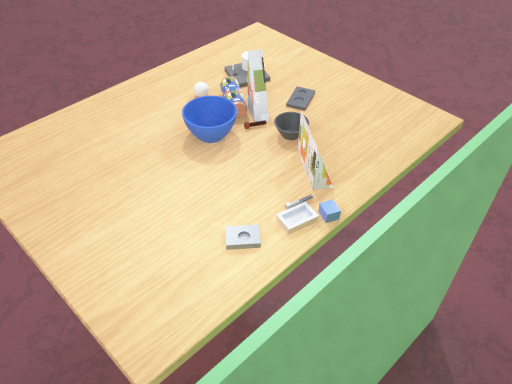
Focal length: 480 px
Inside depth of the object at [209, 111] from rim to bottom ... 7 centimetres
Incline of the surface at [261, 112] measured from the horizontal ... 66°
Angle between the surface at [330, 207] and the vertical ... 90°
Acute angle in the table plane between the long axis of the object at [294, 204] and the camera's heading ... 59°
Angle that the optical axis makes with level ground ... 45°
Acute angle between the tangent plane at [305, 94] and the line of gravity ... 85°
